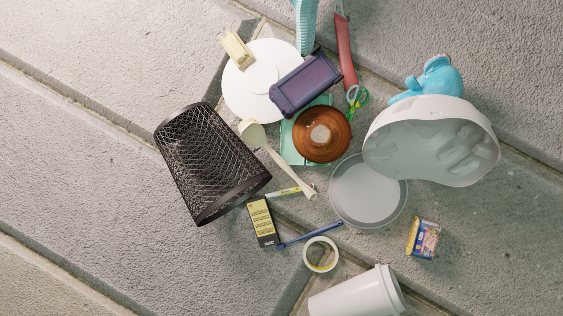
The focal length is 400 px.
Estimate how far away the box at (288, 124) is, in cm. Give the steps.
Opposite edges: (323, 93), (323, 166)
Real span across the view ≈ 18.8 cm
Span in pixels = 166 - 93 = 73 px
Depth = focal length · real span / span in pixels = 400 · 18.8 / 73 = 103.0 cm
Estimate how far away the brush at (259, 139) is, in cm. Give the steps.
Opposite edges: (240, 121), (317, 198)
Real span across the view ≈ 27.1 cm
Span in pixels = √((317 - 240)² + (198 - 121)²) = 109 px
Depth = focal length · real span / span in pixels = 400 · 27.1 / 109 = 99.4 cm
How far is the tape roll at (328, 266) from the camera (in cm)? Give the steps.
Opposite edges: (320, 235), (320, 272)
Real span across the view ≈ 9.8 cm
Span in pixels = 272 - 235 = 37 px
Depth = focal length · real span / span in pixels = 400 · 9.8 / 37 = 105.9 cm
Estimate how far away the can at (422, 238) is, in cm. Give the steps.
Opposite edges: (428, 220), (417, 257)
Real span across the view ≈ 9.5 cm
Span in pixels = √((428 - 417)² + (257 - 220)²) = 39 px
Depth = focal length · real span / span in pixels = 400 · 9.5 / 39 = 97.4 cm
